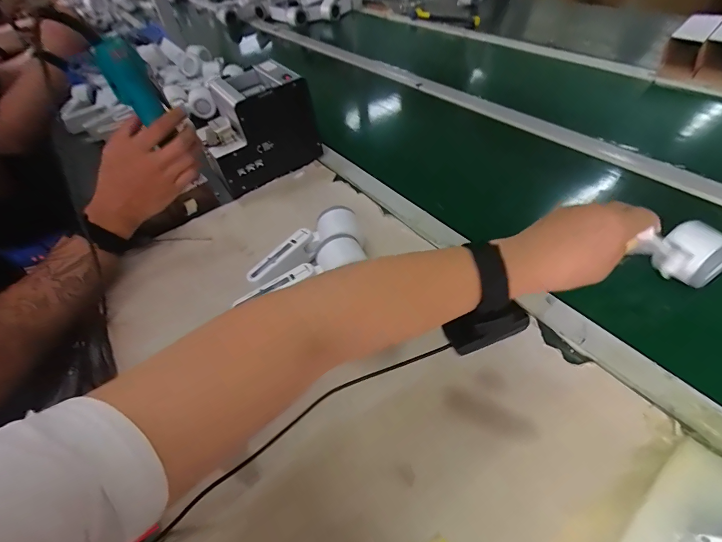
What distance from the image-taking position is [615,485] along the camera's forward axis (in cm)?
29.0

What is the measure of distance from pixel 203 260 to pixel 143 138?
167mm

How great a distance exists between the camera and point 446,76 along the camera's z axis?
159.5cm

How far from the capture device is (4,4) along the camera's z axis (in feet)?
3.245

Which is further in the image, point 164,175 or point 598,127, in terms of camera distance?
point 598,127

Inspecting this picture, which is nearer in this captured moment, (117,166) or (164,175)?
(117,166)

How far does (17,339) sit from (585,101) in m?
1.797

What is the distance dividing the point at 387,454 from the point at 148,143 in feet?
1.461

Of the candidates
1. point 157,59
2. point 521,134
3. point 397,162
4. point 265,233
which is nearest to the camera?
point 265,233

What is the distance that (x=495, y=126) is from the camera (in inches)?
49.72

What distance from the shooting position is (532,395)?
35.2cm

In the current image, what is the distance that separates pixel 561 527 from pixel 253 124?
0.593m

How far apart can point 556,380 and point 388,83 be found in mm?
1555

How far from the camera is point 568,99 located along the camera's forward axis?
1456mm

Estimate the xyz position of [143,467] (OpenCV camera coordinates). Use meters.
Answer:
(-0.103, 0.093, 0.173)

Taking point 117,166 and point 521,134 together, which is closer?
point 117,166

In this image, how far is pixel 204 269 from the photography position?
50.4 centimetres

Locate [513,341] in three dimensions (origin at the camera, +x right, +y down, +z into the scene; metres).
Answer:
(0.163, 0.075, 0.389)

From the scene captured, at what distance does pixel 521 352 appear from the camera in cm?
38.1

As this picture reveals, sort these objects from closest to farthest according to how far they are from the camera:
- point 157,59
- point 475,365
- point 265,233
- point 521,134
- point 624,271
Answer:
point 475,365 < point 624,271 < point 265,233 < point 157,59 < point 521,134

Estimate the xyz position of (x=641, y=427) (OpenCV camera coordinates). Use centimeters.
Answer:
(24.4, 13.6, 31.7)

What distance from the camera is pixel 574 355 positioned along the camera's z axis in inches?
14.64

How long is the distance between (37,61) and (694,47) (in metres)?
1.326
